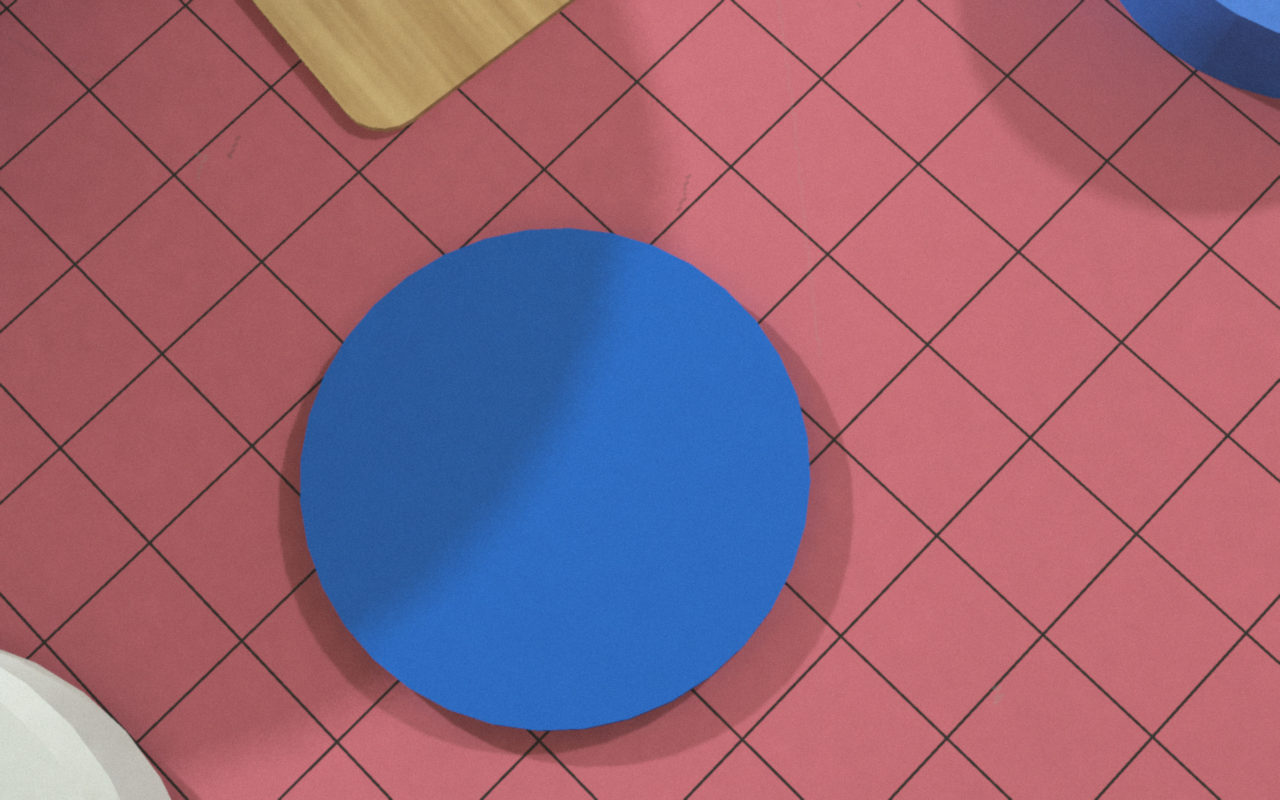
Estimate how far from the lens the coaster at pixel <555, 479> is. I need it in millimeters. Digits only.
304
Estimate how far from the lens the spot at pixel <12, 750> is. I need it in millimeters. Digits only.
264
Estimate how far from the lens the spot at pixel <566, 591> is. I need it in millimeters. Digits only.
299
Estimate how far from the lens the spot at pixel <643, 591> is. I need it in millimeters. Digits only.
298
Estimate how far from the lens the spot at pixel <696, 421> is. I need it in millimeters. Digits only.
306
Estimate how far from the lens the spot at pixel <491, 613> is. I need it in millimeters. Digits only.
298
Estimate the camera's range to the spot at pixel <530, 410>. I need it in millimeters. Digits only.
307
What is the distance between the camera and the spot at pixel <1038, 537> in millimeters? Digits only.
303
